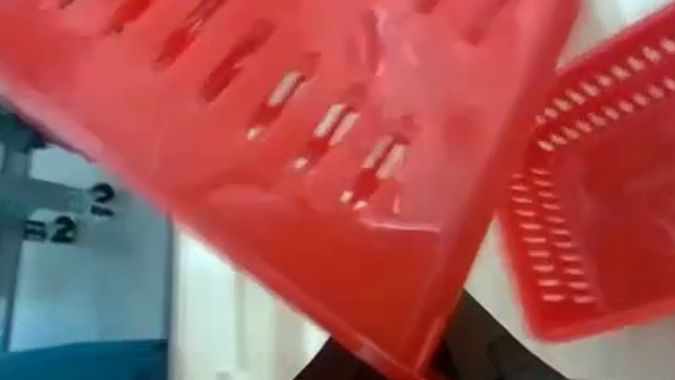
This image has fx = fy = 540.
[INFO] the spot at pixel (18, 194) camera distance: 3413 mm
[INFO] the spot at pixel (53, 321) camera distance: 3246 mm
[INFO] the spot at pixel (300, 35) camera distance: 84 mm
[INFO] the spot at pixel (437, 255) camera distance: 78 mm
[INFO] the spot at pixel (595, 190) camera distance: 298 mm
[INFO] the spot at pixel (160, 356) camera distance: 673 mm
